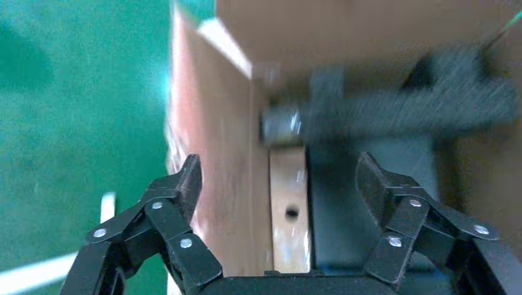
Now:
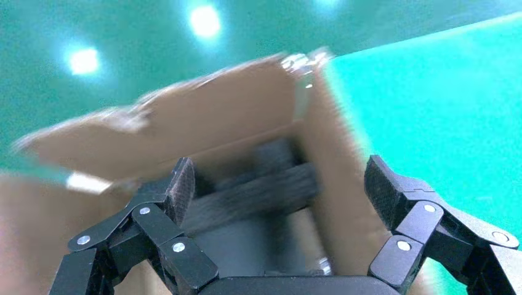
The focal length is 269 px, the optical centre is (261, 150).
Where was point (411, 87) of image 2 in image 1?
out of view
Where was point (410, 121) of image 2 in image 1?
out of view
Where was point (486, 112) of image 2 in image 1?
out of view
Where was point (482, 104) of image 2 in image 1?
out of view
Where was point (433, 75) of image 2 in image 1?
out of view
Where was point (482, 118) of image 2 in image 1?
out of view
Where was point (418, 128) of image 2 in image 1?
out of view
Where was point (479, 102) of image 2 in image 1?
out of view
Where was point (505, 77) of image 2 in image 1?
out of view
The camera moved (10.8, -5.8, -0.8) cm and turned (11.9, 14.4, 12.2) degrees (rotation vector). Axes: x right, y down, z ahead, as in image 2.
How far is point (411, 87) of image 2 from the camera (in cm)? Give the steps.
Match in image 1: out of view, so can't triangulate
Depth by eye ≈ 38.7 cm
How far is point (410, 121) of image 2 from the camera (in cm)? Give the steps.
Match in image 1: out of view, so can't triangulate
Depth by eye ≈ 37.9 cm
